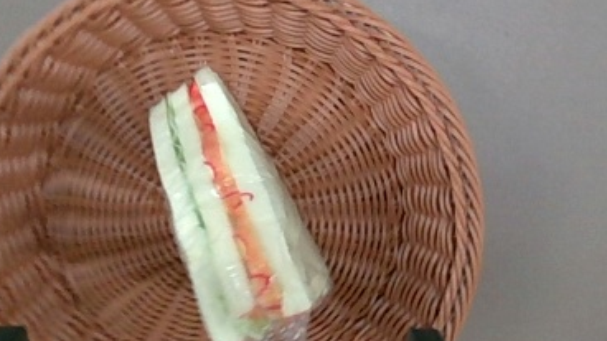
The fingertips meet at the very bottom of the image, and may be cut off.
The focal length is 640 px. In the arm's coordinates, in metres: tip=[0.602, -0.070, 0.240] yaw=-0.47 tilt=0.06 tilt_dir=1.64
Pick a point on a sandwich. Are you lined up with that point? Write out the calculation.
Sandwich: pixel (233, 224)
Spot straight below the gripper: (251, 212)
Offset right in the picture ≈ -0.008 m
Offset up in the picture ≈ -0.005 m
Picture right, in the arm's axes = (cos(yaw), sin(yaw)) = (cos(-0.47), sin(-0.47)) = (0.892, -0.453)
Picture up, in the arm's axes = (-sin(yaw), cos(yaw)) = (0.453, 0.892)
Move = offset right × picture right + offset up × picture up = -0.008 × (0.892, -0.453) + (-0.005) × (0.453, 0.892) = (-0.009, -0.001) m
Goal = tip + move = (0.602, -0.070) + (-0.009, -0.001) = (0.593, -0.071) m
Length of the move = √((-0.009)² + (-0.001)²) = 0.009 m
Lined up (within 0.02 m)? 0.009 < 0.02, so yes
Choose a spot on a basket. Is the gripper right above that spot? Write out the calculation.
Basket: pixel (68, 25)
Spot straight below the gripper: (251, 212)
Offset right in the picture ≈ -0.095 m
Offset up in the picture ≈ 0.090 m
Picture right, in the arm's axes = (cos(yaw), sin(yaw)) = (cos(-0.47), sin(-0.47)) = (0.892, -0.453)
Picture up, in the arm's axes = (-sin(yaw), cos(yaw)) = (0.453, 0.892)
Move = offset right × picture right + offset up × picture up = -0.095 × (0.892, -0.453) + 0.090 × (0.453, 0.892) = (-0.044, 0.123) m
Goal = tip + move = (0.602, -0.070) + (-0.044, 0.123) = (0.558, 0.053) m
Length of the move = √((-0.044)² + 0.123²) = 0.131 m
Lined up (within 0.02 m)? 0.131 ≥ 0.02, so no
